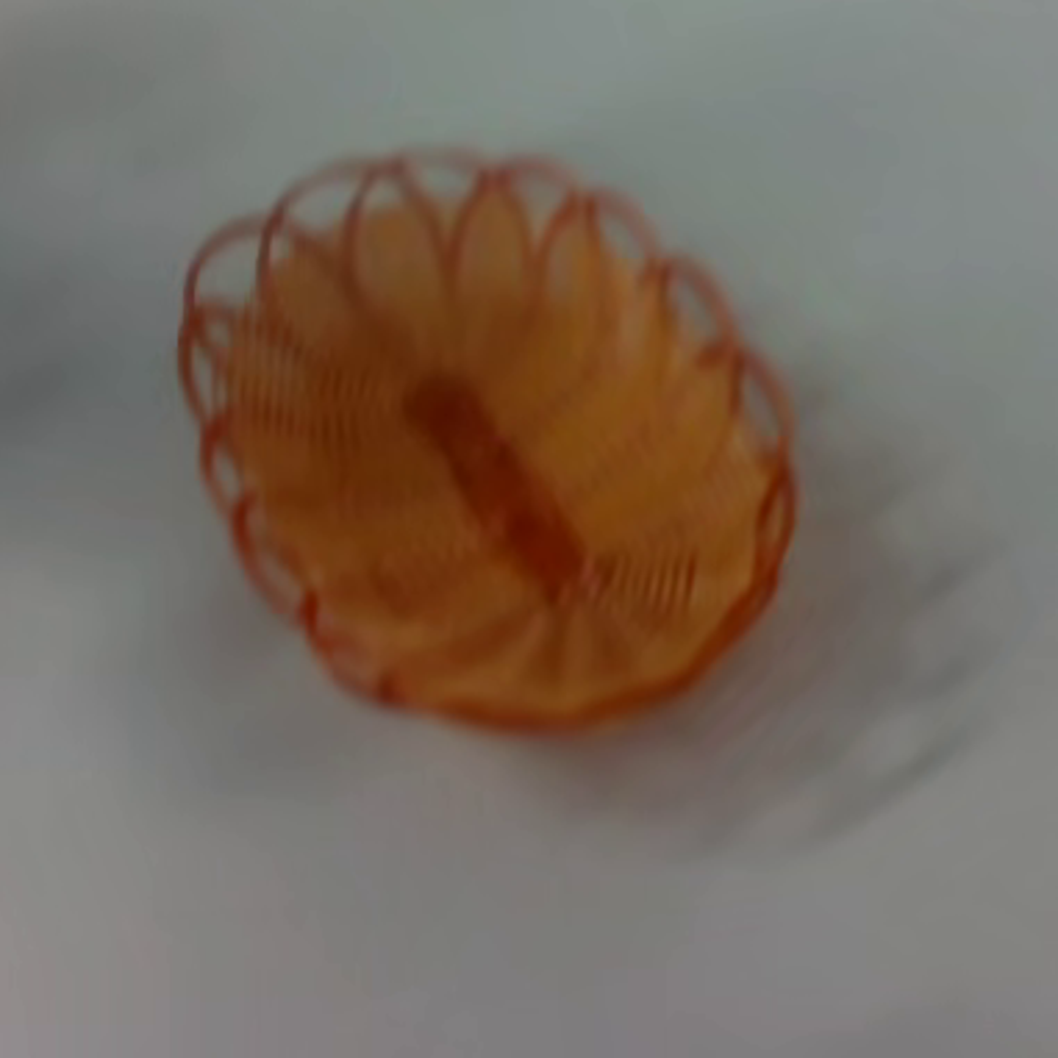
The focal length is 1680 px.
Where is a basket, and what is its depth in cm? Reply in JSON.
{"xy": [498, 476], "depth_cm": 41.7}
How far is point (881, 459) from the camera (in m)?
0.402
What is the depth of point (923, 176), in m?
0.452
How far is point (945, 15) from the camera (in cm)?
48.6
